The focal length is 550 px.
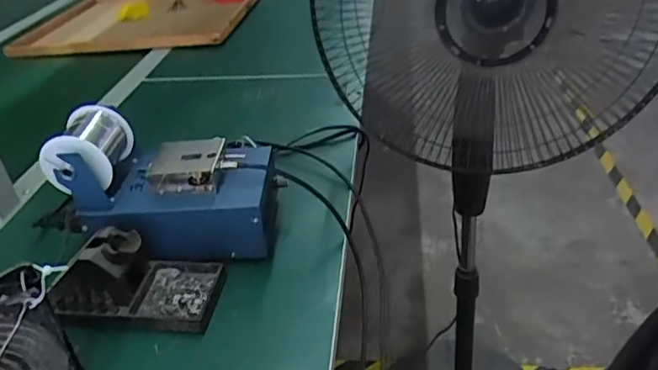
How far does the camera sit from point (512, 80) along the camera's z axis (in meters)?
0.64

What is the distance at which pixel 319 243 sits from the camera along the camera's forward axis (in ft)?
1.96

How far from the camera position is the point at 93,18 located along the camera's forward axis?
1.49 meters

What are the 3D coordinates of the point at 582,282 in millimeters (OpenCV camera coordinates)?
(728, 279, 1589)

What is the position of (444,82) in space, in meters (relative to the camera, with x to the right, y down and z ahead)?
(0.132, -0.116, 0.630)

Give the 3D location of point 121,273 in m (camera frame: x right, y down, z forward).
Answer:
(-0.181, 0.077, 0.483)

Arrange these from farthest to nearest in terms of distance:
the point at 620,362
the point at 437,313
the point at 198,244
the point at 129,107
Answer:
the point at 437,313, the point at 129,107, the point at 198,244, the point at 620,362

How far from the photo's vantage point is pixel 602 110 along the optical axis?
618 mm

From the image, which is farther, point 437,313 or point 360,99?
point 437,313

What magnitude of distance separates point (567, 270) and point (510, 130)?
3.589ft

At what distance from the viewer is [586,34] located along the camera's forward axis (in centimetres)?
59.2

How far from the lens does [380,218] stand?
176.6 centimetres

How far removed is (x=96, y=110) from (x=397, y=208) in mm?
1292

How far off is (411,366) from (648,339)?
958 millimetres

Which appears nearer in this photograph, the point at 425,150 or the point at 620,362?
the point at 620,362

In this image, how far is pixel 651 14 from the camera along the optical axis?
566 millimetres

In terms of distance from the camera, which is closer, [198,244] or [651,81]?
[198,244]

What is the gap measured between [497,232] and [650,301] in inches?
17.55

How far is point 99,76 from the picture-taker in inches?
48.03

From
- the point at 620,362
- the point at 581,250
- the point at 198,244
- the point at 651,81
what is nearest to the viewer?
the point at 620,362

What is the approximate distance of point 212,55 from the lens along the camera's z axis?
1062 millimetres

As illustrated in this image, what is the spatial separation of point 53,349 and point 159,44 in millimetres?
877

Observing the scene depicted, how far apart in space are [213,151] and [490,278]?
3.946 feet
